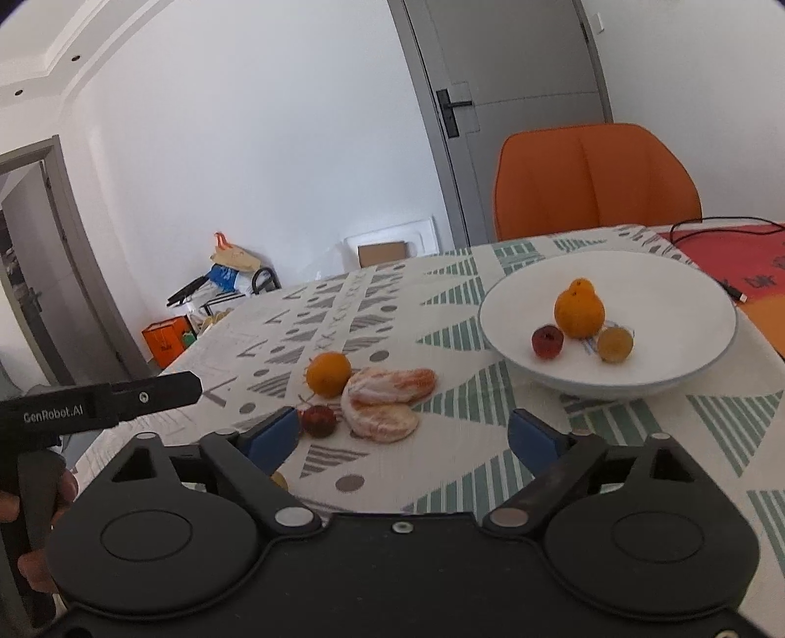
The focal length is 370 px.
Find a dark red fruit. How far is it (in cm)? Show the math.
Position in the image: (320, 421)
Endpoints: (318, 405), (318, 438)
Apparent span = 438 - 405 = 33 px
True span ≈ 2.4 cm
Depth = focal length * true span / apparent span = 370 * 2.4 / 33 = 26.9 cm
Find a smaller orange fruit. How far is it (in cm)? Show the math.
Position in the image: (328, 373)
Endpoints: (317, 393), (339, 353)
Apparent span = sqrt((339 - 317)^2 + (393 - 353)^2) = 46 px
True span ≈ 3.9 cm
Depth = focal length * true span / apparent span = 370 * 3.9 / 46 = 31.4 cm
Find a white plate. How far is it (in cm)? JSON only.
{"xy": [680, 317], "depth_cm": 23.1}
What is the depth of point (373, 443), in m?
0.24
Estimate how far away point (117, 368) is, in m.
2.22
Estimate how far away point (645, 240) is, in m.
0.38
